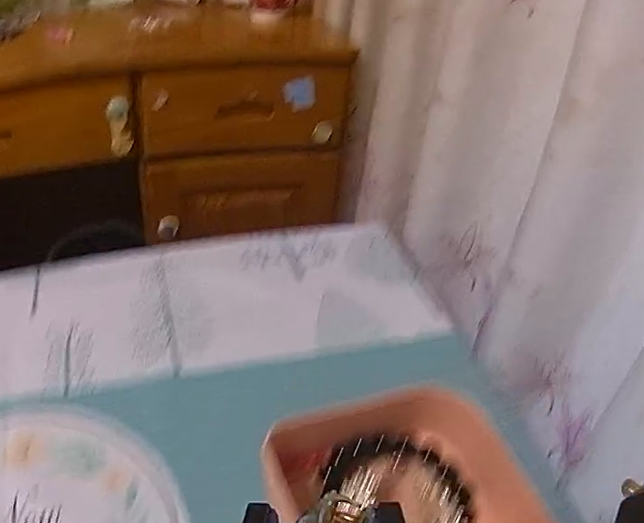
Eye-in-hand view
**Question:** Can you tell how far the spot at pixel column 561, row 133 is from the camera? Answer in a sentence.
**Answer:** The depth at the spot at pixel column 561, row 133 is 46.4 cm.

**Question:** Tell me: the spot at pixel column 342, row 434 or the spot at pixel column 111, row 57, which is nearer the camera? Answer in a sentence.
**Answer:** Of the spot at pixel column 342, row 434 and the spot at pixel column 111, row 57, the camera is closer to the spot at pixel column 342, row 434.

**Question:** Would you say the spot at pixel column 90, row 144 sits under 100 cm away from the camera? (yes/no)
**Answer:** Yes.

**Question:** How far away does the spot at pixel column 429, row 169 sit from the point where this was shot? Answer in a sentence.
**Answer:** The distance from the camera to the spot at pixel column 429, row 169 is 67.8 cm.

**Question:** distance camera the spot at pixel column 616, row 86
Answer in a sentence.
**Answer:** The estimated depth of the spot at pixel column 616, row 86 from the camera is 40.1 cm.

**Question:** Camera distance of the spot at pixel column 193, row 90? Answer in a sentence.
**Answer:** The distance between the lens and the spot at pixel column 193, row 90 is 84.0 cm.

